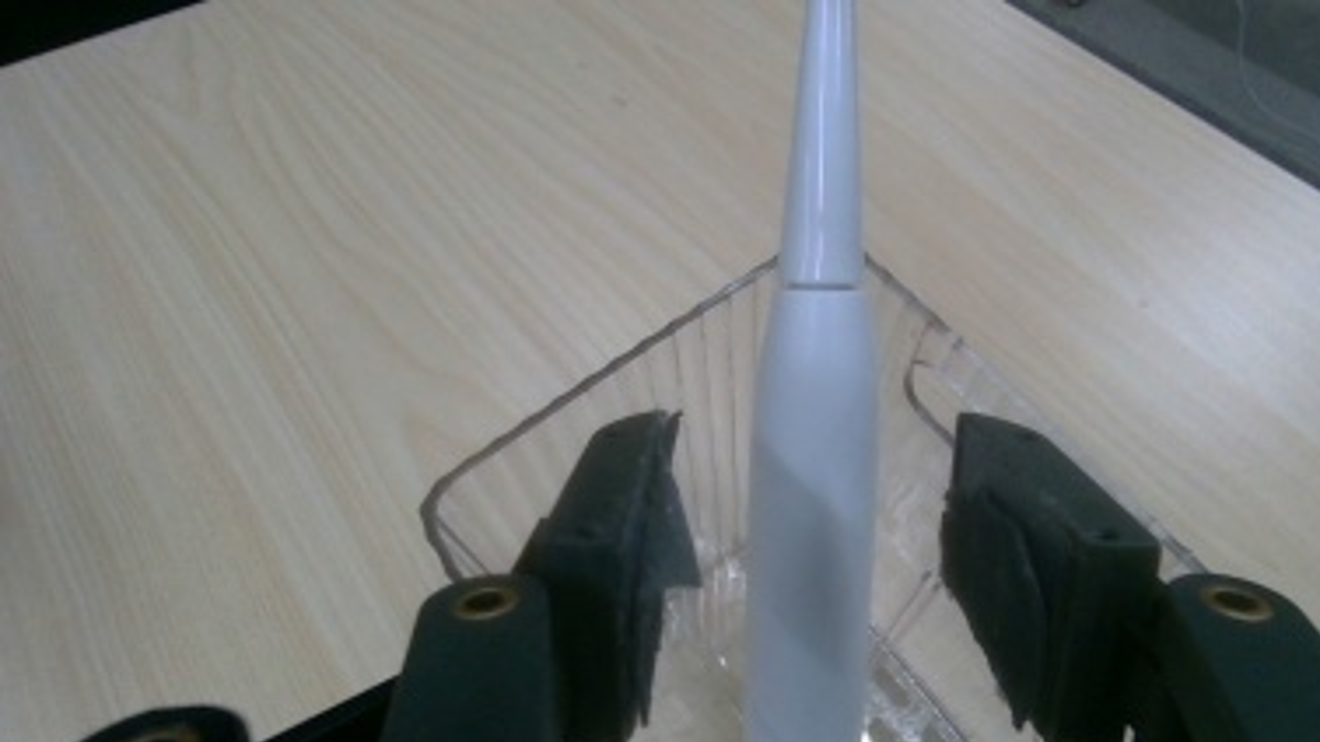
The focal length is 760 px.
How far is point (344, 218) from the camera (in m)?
0.303
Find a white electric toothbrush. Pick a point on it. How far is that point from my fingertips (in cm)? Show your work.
Where the fingertips would meet: pixel (801, 464), depth ≈ 11.2 cm
White electric toothbrush: pixel (810, 495), depth ≈ 12.5 cm
Forward = object depth − fingertip depth = 12.5 − 11.2 = 1.3 cm
Right of the fingertips ≈ 0.3 cm
Down from the fingertips ≈ 0.6 cm
Total distance = √(forward² + right² + down²) = √(1.3² + 0.3² + 0.6²) = 1.5 cm
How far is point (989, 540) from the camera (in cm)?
8.6
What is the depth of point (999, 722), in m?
0.208
